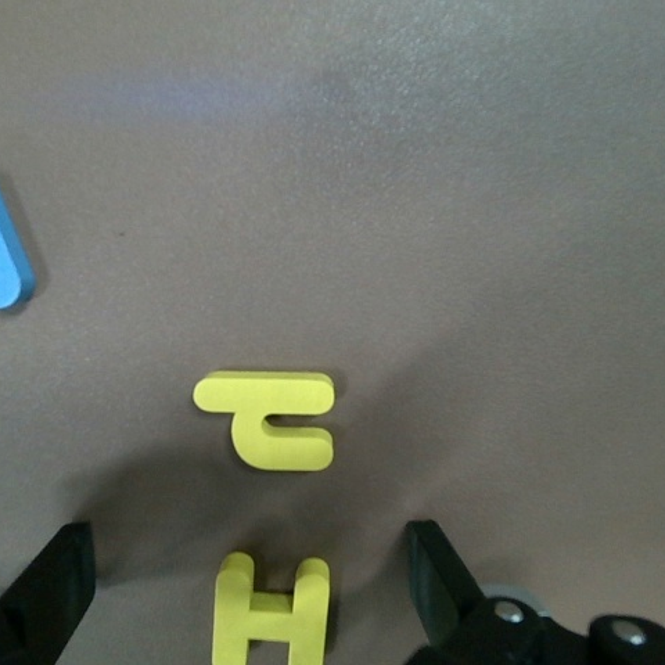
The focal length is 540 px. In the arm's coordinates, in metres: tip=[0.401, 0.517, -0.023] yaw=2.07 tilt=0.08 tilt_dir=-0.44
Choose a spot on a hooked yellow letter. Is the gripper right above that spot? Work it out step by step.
Hooked yellow letter: at (277, 394)
Going straight down, the gripper lands at: (251, 529)
Error right in the image ≈ 0.011 m
Error up in the image ≈ 0.050 m
Image right, in the arm's axes = (cos(yaw), sin(yaw)) = (cos(2.07), sin(2.07)) = (-0.479, 0.878)
Image up, in the arm's axes = (-sin(yaw), cos(yaw)) = (-0.878, -0.479)
Move = error right * image right + error up * image up = 0.011 * (-0.479, 0.878) + 0.050 * (-0.878, -0.479) = (-0.049, -0.014) m
Goal = tip + move = (0.401, 0.517) + (-0.049, -0.014) = (0.352, 0.503) m
Distance to move = sqrt((-0.049)^2 + (-0.014)^2) = 0.051 m
Lined up (within 0.02 m)? 0.051 >= 0.02, so no
